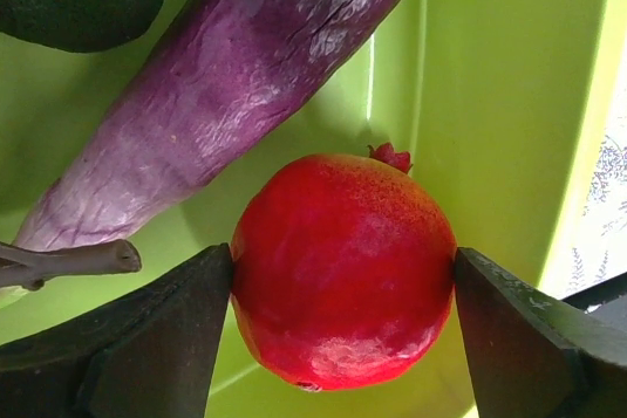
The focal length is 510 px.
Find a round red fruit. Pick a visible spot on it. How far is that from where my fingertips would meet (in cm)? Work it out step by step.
Where the fingertips would meet: at (340, 256), depth ≈ 14.9 cm
Round red fruit: at (335, 293), depth ≈ 12.9 cm
Ahead = object depth - fingertip depth = 12.9 - 14.9 = -2.0 cm
Right of the fingertips ≈ -0.1 cm
Down from the fingertips ≈ 0.7 cm
Total distance = √(ahead² + right² + down²) = √((-2.0)² + (-0.1)² + 0.7²) = 2.1 cm
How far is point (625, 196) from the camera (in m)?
0.259
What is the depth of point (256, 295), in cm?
13.7
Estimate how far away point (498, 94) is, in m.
0.145
